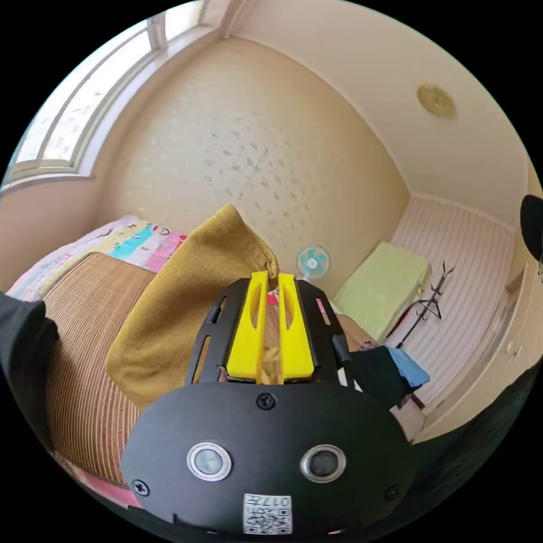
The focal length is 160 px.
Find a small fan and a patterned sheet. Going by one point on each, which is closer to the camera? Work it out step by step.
Small fan: pixel (313, 263), depth ≈ 157.7 cm
Patterned sheet: pixel (141, 243), depth ≈ 76.8 cm
Depths: 76.8 < 157.7
Closer: patterned sheet
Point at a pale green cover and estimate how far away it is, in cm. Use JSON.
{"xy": [385, 283], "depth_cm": 188.6}
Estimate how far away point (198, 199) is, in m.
1.21
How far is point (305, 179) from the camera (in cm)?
144.7
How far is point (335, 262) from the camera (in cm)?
207.6
